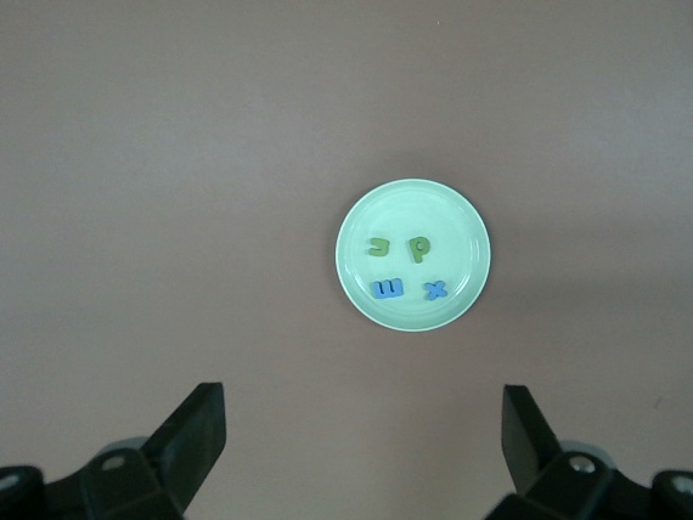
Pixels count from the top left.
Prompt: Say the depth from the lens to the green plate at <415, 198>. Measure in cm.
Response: About 62.4 cm.

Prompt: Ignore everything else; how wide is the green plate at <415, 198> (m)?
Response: About 0.202 m.

